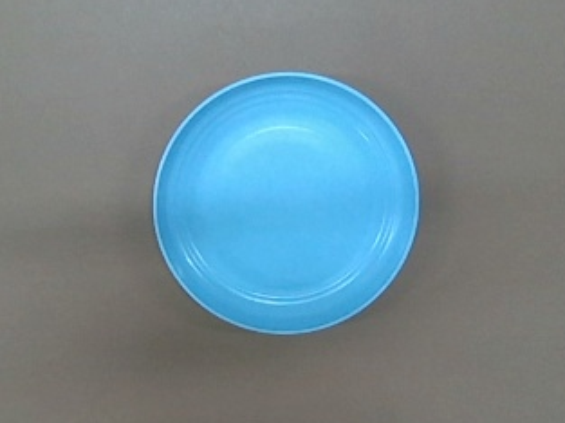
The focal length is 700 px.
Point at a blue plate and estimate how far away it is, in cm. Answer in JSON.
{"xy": [287, 179], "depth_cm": 53.5}
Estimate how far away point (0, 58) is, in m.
0.506
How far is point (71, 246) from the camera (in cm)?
55.0
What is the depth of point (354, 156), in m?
0.529
